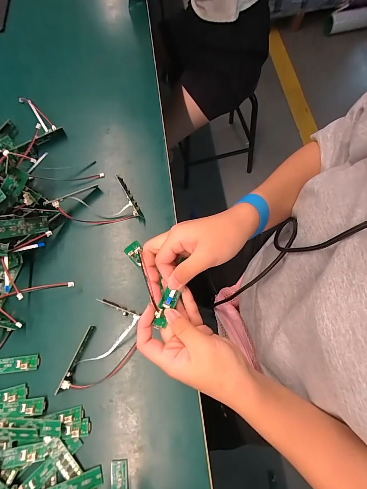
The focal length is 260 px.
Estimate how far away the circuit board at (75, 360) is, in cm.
32.4
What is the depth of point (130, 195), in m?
0.40
